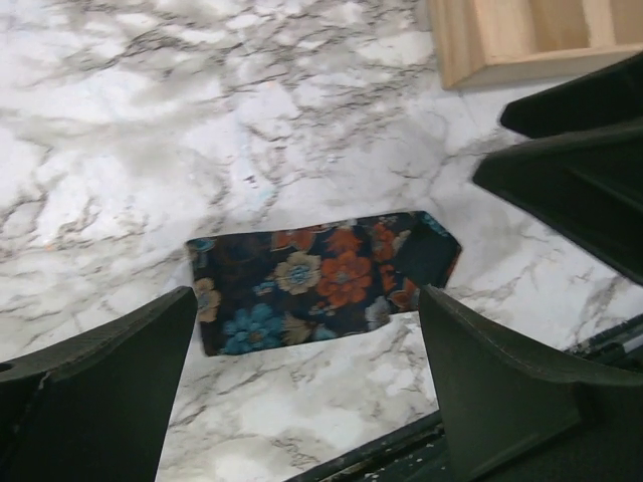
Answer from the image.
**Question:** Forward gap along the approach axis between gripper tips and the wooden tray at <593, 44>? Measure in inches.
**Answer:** around 9.9 inches

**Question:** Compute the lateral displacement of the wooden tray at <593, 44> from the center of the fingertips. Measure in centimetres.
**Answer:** right: 22.8 centimetres

